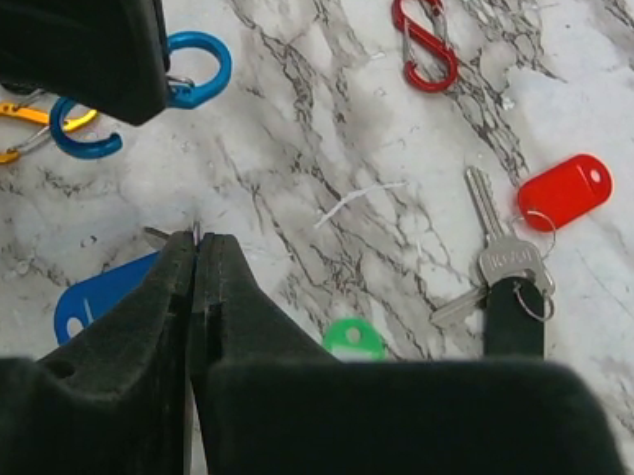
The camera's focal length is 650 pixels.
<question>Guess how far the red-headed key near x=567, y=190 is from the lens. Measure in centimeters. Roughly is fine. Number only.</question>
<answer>26</answer>
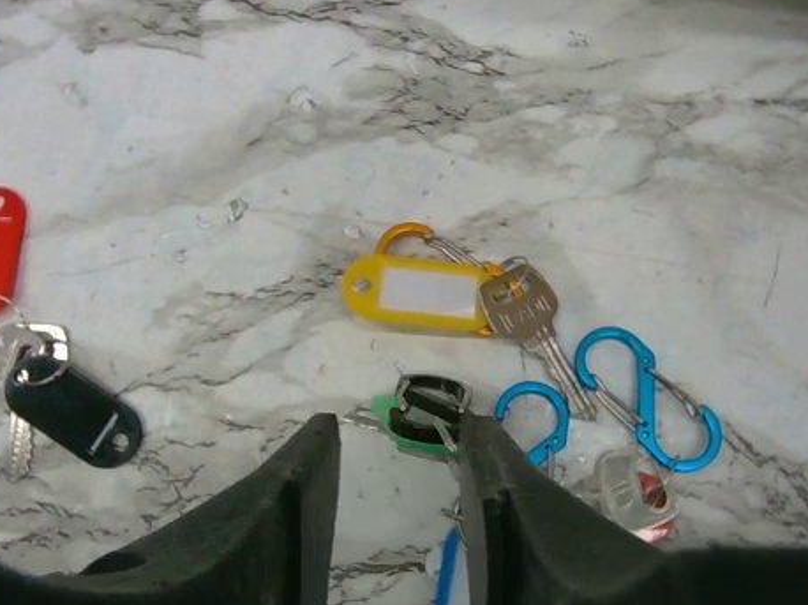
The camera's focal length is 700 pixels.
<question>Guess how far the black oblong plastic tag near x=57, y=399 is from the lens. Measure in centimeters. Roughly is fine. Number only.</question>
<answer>22</answer>
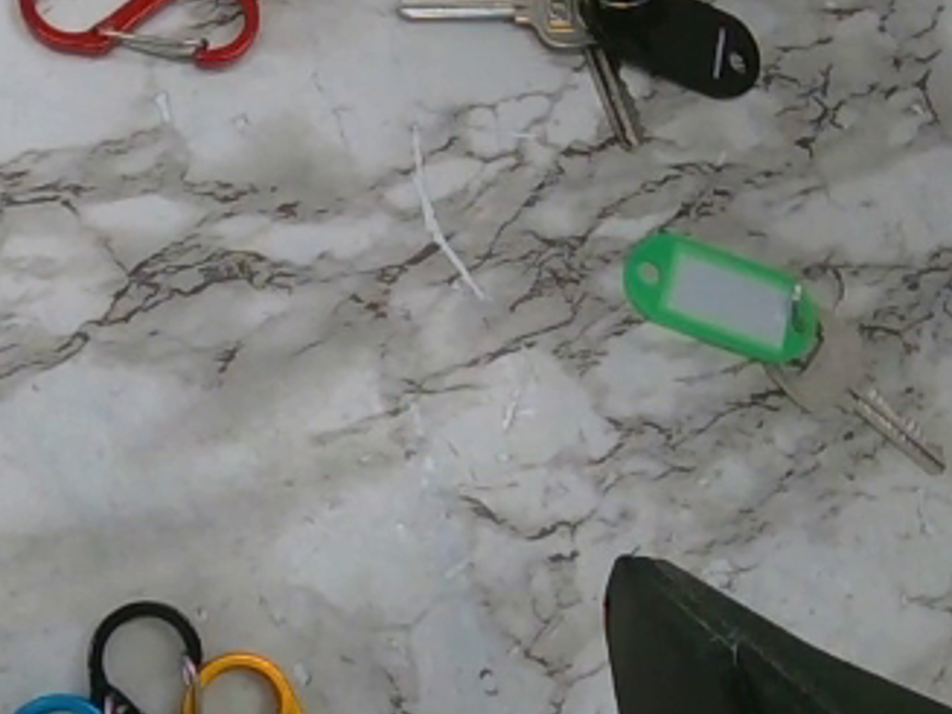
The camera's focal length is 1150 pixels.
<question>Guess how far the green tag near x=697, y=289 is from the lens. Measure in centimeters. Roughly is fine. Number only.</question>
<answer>27</answer>
